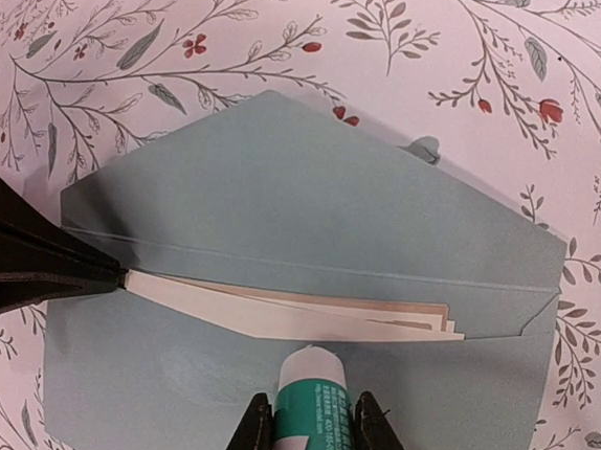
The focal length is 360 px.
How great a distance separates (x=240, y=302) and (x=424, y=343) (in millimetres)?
67

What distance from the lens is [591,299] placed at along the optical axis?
0.335 ft

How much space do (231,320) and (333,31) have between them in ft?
0.411

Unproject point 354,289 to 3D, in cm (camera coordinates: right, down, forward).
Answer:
(1.8, 2.2, 12.0)

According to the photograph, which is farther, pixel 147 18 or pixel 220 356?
pixel 147 18

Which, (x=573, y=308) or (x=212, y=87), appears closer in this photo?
(x=573, y=308)

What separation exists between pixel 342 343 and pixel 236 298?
42 millimetres

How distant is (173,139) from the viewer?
0.471 ft

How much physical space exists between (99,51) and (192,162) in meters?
0.106

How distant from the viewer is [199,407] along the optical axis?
123 millimetres

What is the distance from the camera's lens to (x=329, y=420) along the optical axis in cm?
7.6

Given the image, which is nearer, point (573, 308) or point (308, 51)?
point (573, 308)

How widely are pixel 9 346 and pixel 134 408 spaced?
99mm

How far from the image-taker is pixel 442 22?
130 millimetres

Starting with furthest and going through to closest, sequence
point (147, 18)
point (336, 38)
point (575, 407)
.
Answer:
point (147, 18) → point (336, 38) → point (575, 407)

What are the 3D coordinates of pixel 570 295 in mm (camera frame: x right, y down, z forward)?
(100, 26, 104)

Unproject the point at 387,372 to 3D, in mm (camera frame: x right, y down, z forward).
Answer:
(30, 51, 113)

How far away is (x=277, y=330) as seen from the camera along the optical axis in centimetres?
12.3

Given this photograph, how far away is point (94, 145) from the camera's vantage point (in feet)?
0.507

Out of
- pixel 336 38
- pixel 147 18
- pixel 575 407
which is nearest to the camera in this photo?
pixel 575 407

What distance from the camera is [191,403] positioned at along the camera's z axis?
124 mm

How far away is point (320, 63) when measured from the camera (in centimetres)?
13.7

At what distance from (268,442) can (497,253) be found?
0.096 m
